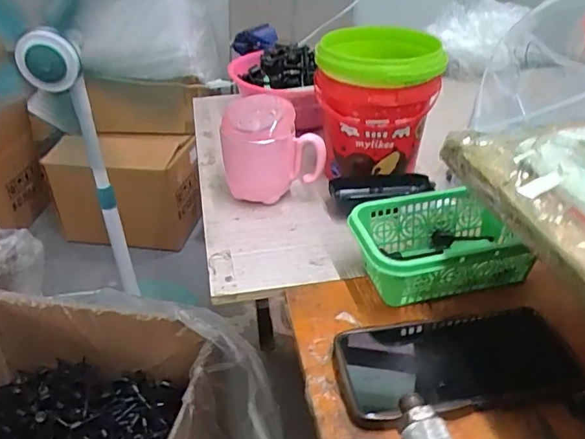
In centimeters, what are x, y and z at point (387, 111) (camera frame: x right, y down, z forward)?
(9.6, -11.0, 51.6)

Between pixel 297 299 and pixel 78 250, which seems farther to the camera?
pixel 78 250

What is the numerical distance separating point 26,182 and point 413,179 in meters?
1.482

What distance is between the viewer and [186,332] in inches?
30.75

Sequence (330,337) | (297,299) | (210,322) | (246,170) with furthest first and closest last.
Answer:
(210,322) > (246,170) > (297,299) > (330,337)

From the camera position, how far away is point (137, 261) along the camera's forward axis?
160.2 centimetres

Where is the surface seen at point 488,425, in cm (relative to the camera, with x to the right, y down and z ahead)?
(12.8, 13.5, 33.3)

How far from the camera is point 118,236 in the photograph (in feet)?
4.125

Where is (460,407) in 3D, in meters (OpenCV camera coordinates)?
(0.111, 0.124, 0.335)

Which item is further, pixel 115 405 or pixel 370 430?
pixel 115 405

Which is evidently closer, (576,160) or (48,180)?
(576,160)

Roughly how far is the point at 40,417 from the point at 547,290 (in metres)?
0.747

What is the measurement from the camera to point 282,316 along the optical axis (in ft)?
3.218

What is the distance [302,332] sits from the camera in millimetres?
401

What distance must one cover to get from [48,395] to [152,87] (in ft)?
2.973

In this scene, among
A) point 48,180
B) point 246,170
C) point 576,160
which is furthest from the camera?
point 48,180

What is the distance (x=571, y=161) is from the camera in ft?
1.034

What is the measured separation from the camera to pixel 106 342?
83.3 cm

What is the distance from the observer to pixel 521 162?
13.00 inches

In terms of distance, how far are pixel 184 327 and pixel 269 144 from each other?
382 mm

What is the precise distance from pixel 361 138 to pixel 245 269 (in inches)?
7.30

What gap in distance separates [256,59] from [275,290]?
406 mm

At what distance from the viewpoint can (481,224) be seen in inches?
19.27
